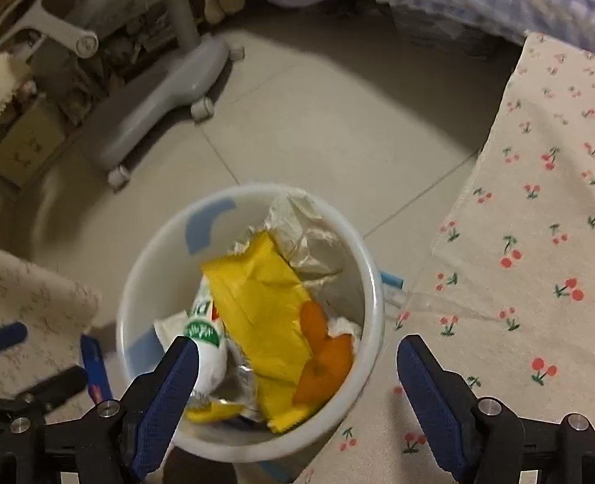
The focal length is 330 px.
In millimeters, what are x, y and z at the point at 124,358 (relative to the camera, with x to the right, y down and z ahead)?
(-121, 80, 202)

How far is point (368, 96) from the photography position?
2.346 feet

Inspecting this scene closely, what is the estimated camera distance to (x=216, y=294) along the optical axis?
0.210m

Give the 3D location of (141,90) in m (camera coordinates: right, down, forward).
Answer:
(-0.500, -0.491, 0.919)

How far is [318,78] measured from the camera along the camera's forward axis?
81.0cm

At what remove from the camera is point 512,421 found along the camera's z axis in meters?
0.061

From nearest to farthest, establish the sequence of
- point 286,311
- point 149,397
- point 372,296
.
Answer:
point 149,397 → point 372,296 → point 286,311

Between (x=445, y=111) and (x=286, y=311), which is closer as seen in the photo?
(x=286, y=311)

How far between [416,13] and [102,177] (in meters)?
1.045

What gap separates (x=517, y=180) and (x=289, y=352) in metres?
0.182

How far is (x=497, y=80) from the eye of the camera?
625mm

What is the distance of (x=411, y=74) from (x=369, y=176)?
34.1 cm

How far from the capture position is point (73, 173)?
1.055m

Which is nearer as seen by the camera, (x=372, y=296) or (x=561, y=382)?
(x=561, y=382)

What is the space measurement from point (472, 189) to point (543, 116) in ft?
0.307

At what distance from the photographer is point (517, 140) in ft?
0.612

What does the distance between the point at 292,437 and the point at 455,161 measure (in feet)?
1.837

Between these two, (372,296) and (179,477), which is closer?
(372,296)

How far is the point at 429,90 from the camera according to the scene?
66.8 centimetres

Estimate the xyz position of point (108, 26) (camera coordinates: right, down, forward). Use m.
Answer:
(-0.482, -0.556, 0.625)

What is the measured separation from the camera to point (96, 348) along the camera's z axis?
23.41 inches

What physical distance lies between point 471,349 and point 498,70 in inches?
31.67

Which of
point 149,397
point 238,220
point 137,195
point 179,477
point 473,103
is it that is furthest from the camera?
point 137,195
